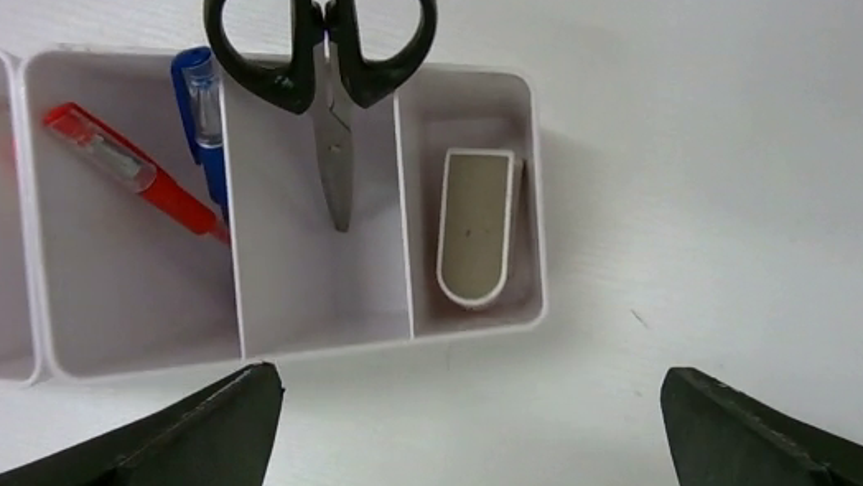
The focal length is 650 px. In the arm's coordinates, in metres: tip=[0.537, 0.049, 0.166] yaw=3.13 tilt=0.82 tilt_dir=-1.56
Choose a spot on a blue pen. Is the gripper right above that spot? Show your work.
Blue pen: pixel (196, 81)
Where the gripper would land: (476, 339)
Offset right in the image ≈ -0.081 m
Offset up in the image ≈ 0.080 m
Image right, in the arm's axes = (cos(yaw), sin(yaw)) = (cos(3.13), sin(3.13)) = (-1.000, 0.012)
Image up, in the arm's axes = (-sin(yaw), cos(yaw)) = (-0.012, -1.000)
Move = offset right * image right + offset up * image up = -0.081 * (-1.000, 0.012) + 0.080 * (-0.012, -1.000) = (0.080, -0.081) m
Target = tip + move = (0.537, 0.049) + (0.080, -0.081) = (0.617, -0.032) m
Distance to move = sqrt(0.080^2 + (-0.081)^2) = 0.114 m
Lined up (within 0.02 m)? 0.114 >= 0.02, so no
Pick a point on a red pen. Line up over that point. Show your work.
Red pen: pixel (112, 152)
Where the gripper would land: (476, 339)
Offset right in the image ≈ -0.111 m
Offset up in the image ≈ 0.062 m
Image right, in the arm's axes = (cos(yaw), sin(yaw)) = (cos(3.13), sin(3.13)) = (-1.000, 0.012)
Image up, in the arm's axes = (-sin(yaw), cos(yaw)) = (-0.012, -1.000)
Move = offset right * image right + offset up * image up = -0.111 * (-1.000, 0.012) + 0.062 * (-0.012, -1.000) = (0.110, -0.063) m
Target = tip + move = (0.537, 0.049) + (0.110, -0.063) = (0.647, -0.014) m
Distance to move = sqrt(0.110^2 + (-0.063)^2) = 0.127 m
Already lined up (within 0.02 m)? 0.127 >= 0.02, so no
